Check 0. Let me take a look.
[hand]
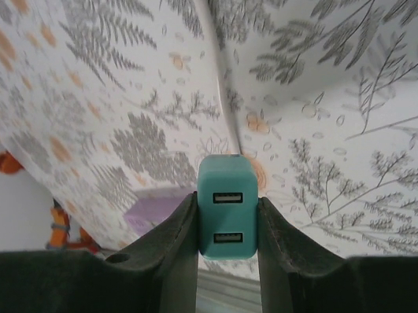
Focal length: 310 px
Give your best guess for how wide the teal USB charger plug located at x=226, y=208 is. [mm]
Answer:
24
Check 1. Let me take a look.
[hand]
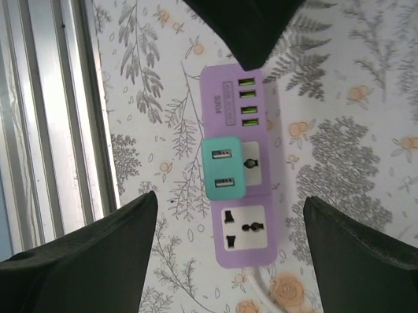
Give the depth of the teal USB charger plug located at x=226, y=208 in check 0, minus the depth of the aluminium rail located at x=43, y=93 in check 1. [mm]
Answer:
-146
